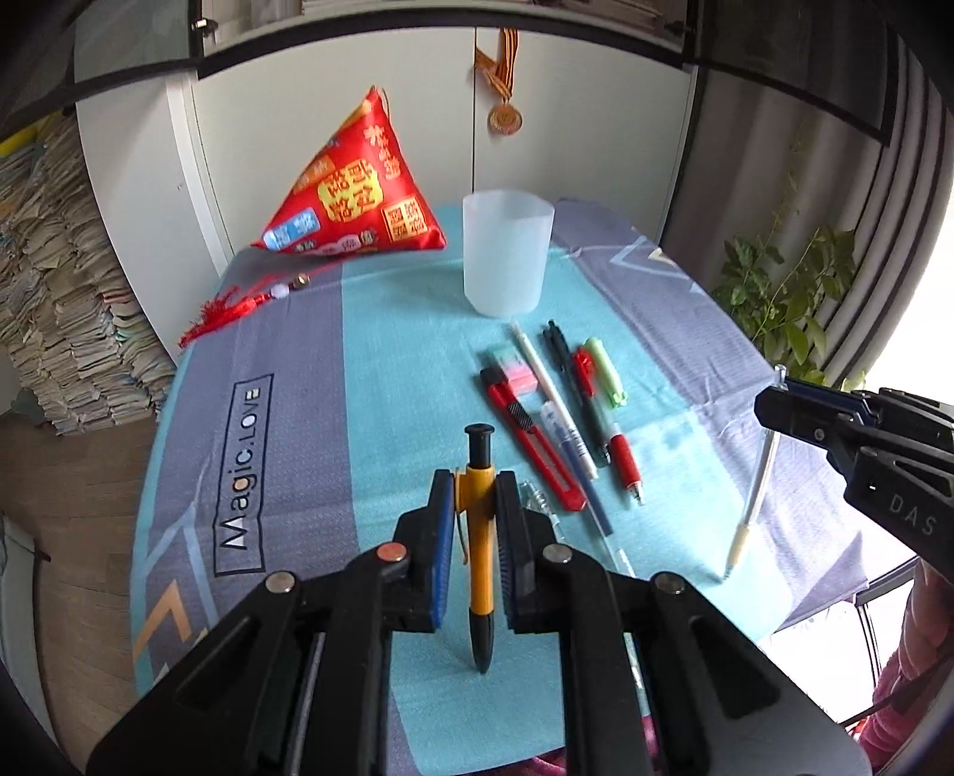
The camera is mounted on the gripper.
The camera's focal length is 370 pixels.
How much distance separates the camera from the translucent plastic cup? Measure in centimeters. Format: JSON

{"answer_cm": 25.5}

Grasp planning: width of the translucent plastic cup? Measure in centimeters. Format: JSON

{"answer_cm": 7.0}

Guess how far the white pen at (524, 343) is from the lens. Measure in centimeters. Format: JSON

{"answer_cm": 29.1}

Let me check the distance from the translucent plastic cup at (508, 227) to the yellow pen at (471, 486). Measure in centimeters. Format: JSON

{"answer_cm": 20.7}

